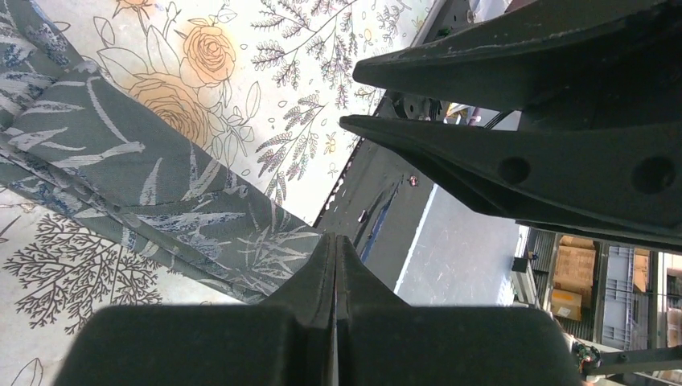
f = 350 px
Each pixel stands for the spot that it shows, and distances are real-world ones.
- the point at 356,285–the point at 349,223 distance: 170 mm
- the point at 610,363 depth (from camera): 731 mm
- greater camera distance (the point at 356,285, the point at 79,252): the point at 79,252
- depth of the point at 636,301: 3165 mm
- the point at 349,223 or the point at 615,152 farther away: the point at 349,223
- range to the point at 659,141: 71 mm
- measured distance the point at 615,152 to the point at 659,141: 8 mm
